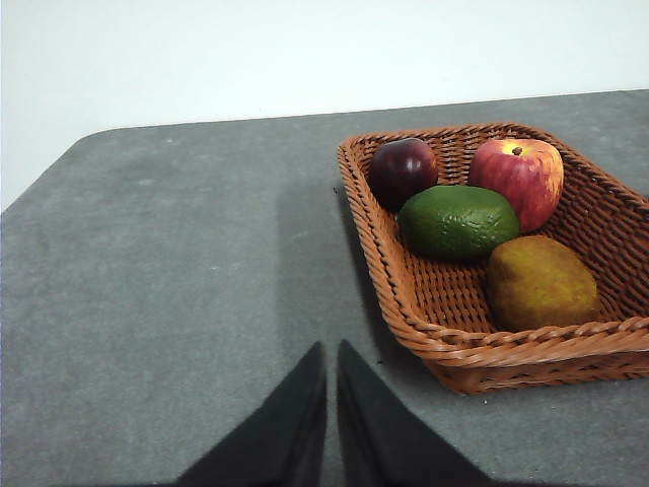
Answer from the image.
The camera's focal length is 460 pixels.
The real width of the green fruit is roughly 5.5 cm.
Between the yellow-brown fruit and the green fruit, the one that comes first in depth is the yellow-brown fruit.
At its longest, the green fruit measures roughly 8.5 cm.
